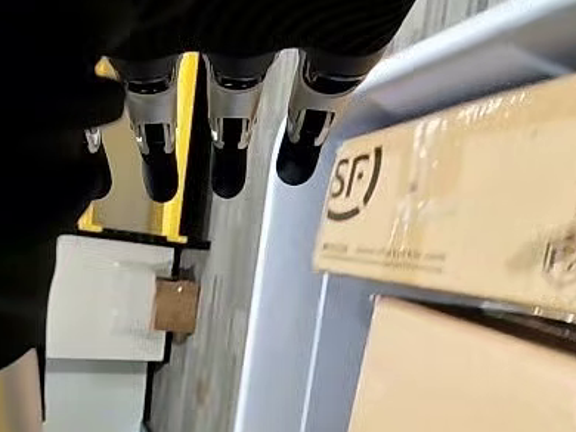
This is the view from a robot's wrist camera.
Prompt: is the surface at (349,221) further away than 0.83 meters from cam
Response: No

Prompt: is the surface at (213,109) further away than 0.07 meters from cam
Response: Yes

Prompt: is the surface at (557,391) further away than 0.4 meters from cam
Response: No

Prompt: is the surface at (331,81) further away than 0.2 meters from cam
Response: No

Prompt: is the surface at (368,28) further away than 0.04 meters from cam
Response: Yes

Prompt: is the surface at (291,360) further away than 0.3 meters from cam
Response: Yes

